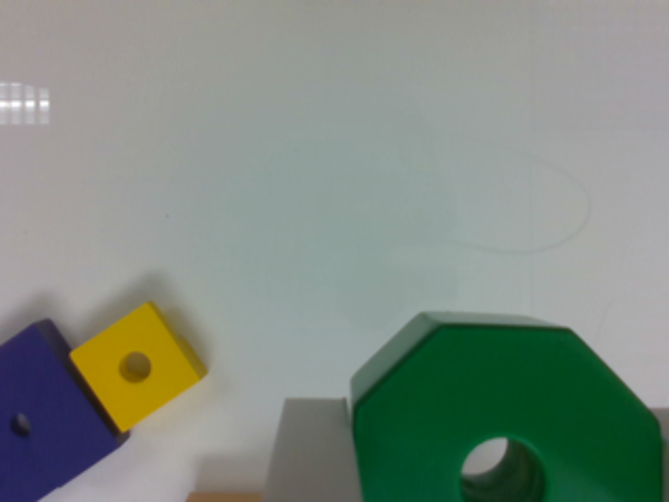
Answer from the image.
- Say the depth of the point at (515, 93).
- 0.349m
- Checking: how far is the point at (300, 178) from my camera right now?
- 0.350m
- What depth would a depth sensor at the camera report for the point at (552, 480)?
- 0.107m
